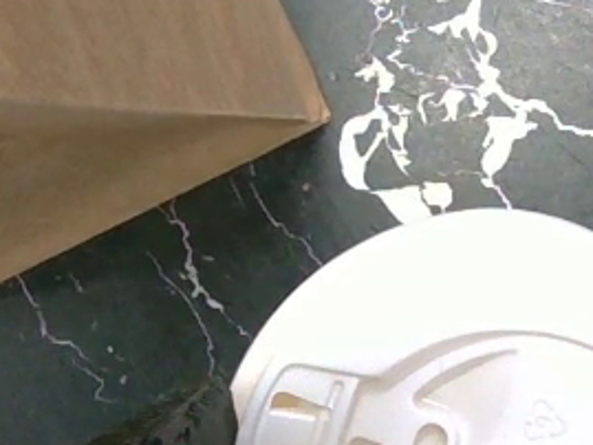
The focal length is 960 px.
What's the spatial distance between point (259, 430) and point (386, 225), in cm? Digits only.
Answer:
12.8
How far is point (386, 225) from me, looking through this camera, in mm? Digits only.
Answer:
264
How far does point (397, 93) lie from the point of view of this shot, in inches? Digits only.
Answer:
10.4
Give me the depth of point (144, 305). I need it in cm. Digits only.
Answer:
27.6
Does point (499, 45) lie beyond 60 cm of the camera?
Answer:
No.
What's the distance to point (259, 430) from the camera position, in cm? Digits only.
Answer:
14.3
